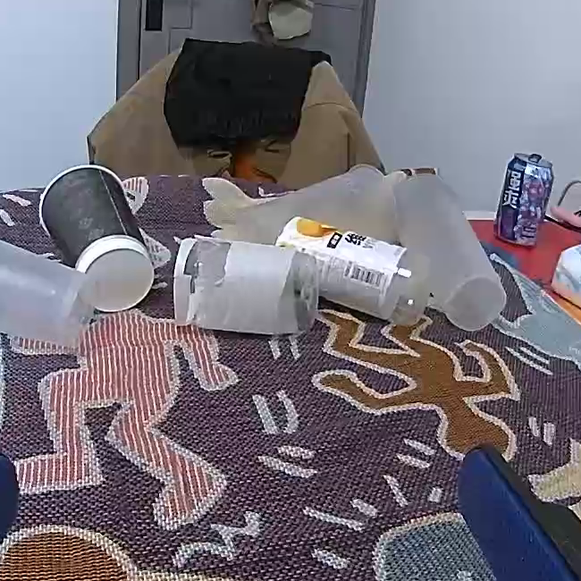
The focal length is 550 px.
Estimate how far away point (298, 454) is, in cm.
31.5
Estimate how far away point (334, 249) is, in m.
0.446
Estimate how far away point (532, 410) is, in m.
0.361
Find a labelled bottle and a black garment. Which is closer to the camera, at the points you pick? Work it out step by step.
Labelled bottle: pixel (367, 275), depth ≈ 43.2 cm
Black garment: pixel (228, 94), depth ≈ 105.7 cm
Depths: 43.2 < 105.7
Closer: labelled bottle
